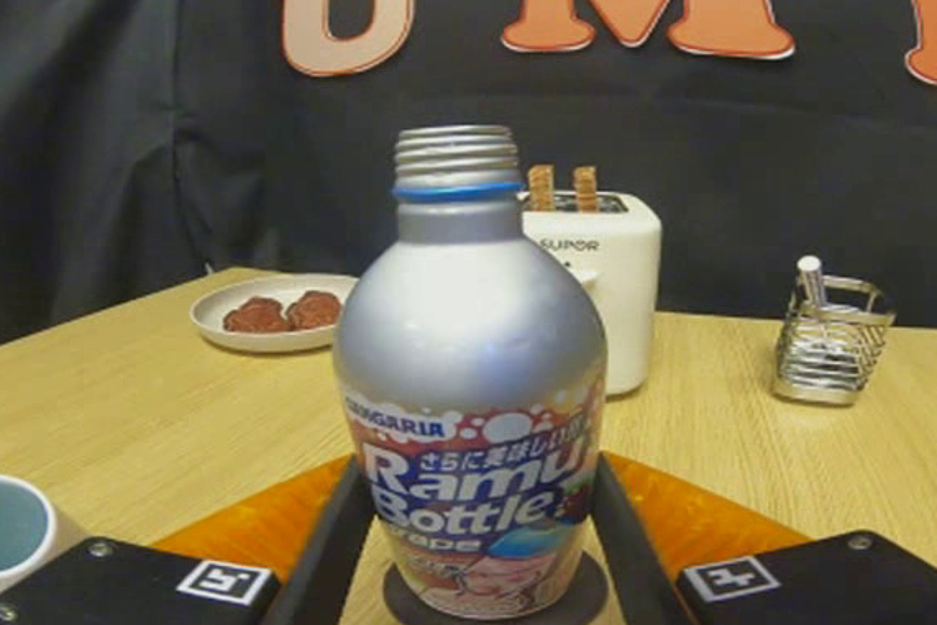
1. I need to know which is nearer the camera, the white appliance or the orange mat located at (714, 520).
orange mat
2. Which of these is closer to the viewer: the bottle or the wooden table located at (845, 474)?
bottle
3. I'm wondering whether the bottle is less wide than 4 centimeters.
no
